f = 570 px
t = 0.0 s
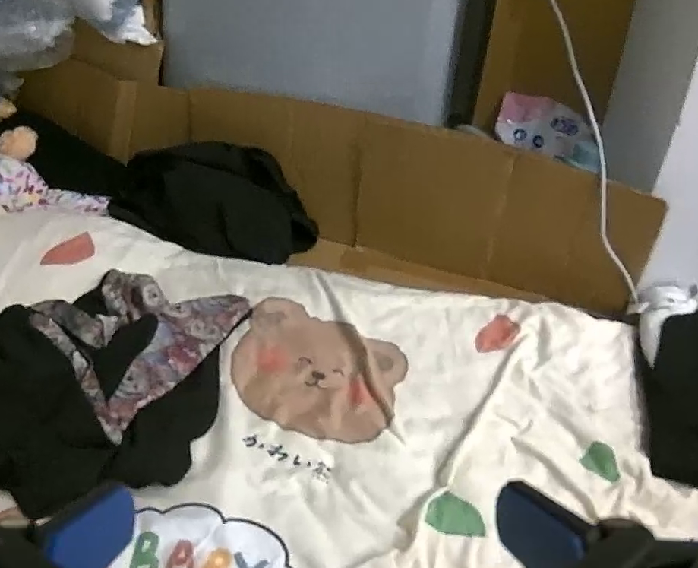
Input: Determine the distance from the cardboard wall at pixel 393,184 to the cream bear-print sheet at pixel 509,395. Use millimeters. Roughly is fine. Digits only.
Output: 353
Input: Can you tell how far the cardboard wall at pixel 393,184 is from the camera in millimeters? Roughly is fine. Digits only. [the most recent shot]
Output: 826
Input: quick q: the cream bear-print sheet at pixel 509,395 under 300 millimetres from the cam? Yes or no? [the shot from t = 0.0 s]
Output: no
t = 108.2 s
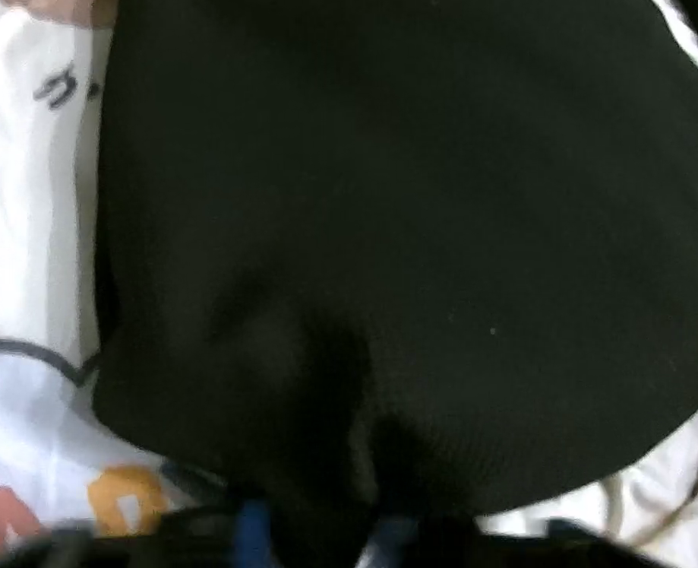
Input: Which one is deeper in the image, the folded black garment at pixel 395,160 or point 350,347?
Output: folded black garment at pixel 395,160
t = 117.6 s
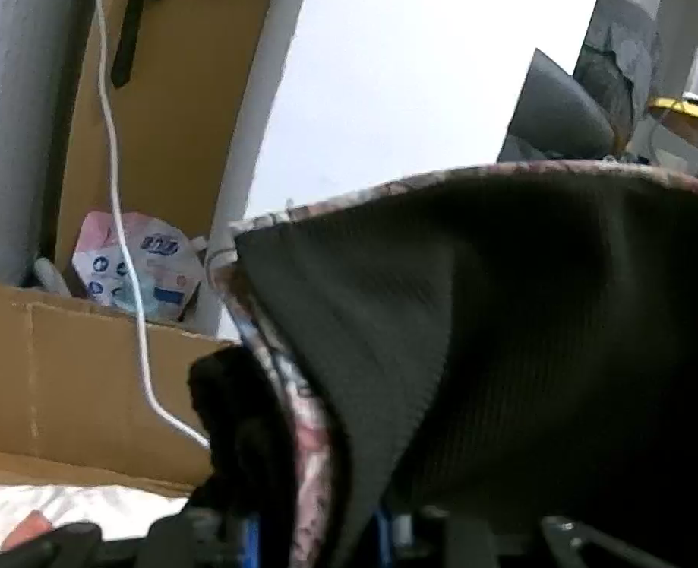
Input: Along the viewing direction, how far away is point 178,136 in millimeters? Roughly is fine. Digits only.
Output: 790
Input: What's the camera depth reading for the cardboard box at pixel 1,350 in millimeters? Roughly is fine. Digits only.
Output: 534
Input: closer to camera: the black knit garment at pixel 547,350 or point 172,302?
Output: black knit garment at pixel 547,350
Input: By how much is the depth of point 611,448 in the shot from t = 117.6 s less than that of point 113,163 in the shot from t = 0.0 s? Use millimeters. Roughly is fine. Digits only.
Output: 746
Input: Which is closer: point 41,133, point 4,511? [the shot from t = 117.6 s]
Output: point 4,511
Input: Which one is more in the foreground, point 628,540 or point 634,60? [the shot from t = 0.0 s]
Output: point 628,540
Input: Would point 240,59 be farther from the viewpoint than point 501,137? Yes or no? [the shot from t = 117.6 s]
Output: yes
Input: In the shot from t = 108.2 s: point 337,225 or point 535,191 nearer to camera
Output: point 337,225
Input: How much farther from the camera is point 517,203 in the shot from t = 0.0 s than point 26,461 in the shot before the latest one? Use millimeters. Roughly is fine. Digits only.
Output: 653
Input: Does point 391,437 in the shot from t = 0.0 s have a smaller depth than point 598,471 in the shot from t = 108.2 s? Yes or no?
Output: no
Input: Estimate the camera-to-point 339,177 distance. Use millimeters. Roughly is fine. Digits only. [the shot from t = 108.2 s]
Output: 159
